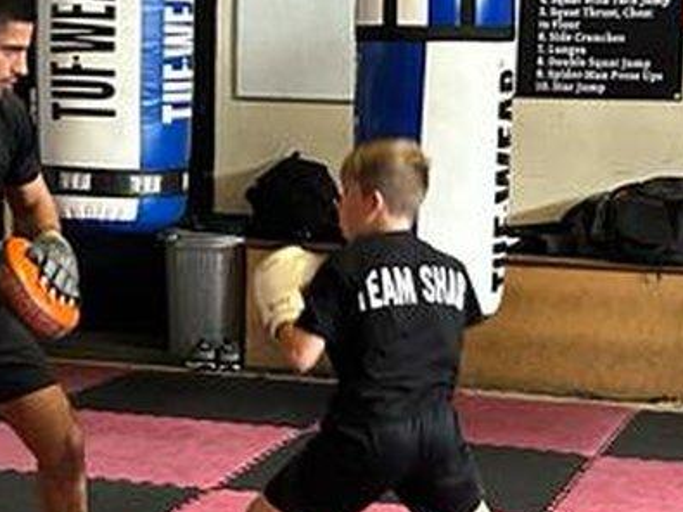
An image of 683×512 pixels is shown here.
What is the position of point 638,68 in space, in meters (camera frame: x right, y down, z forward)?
(1.19, -0.75, 7.66)

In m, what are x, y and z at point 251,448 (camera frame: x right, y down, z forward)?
(-0.30, 0.65, 6.38)

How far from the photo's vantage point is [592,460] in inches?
252

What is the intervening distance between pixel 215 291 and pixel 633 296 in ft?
5.61

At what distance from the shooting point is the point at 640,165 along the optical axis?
7715 mm

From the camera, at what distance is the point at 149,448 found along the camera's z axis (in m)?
6.34

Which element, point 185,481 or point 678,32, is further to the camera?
point 678,32

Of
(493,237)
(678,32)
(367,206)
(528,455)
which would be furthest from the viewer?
(678,32)

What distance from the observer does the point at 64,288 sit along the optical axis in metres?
4.01

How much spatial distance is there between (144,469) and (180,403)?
1059mm

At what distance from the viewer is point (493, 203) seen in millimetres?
5364

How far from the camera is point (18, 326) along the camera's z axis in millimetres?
4077

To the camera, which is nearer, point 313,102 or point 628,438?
point 628,438

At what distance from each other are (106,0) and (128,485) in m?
1.49

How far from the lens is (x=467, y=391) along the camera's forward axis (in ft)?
24.6

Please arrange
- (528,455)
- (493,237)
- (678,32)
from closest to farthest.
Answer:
(493,237) → (528,455) → (678,32)

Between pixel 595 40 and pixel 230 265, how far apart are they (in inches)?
68.3

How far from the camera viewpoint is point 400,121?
5276 millimetres

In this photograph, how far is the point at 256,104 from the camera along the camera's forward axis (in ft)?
26.8

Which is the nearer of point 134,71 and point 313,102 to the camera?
point 134,71

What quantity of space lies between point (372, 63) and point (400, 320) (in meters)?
1.77

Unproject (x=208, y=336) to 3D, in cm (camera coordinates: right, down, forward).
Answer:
(-55, 33, 784)

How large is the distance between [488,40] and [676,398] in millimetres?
2568
